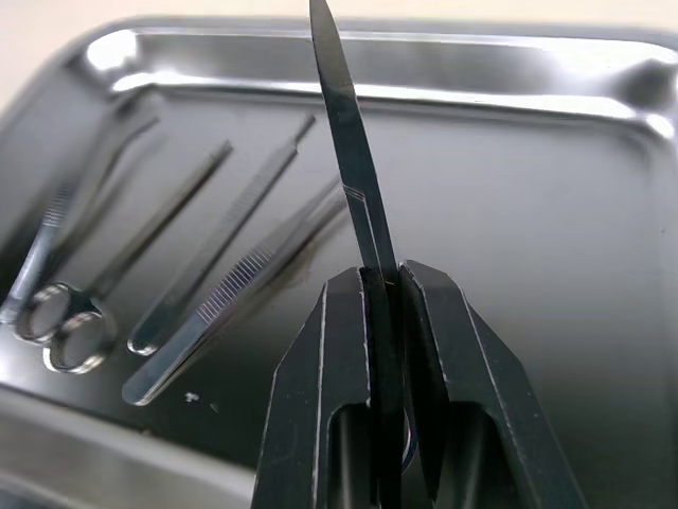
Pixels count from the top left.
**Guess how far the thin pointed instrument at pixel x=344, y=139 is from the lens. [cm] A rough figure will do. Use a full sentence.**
In this image, the depth of the thin pointed instrument at pixel x=344, y=139 is roughly 10 centimetres.

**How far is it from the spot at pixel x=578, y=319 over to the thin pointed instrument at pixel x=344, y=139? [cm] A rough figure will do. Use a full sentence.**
As the crow flies, the spot at pixel x=578, y=319 to the thin pointed instrument at pixel x=344, y=139 is 10 centimetres.

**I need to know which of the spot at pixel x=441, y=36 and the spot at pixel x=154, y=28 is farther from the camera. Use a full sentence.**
Measured from the camera, the farther of the spot at pixel x=441, y=36 and the spot at pixel x=154, y=28 is the spot at pixel x=154, y=28.

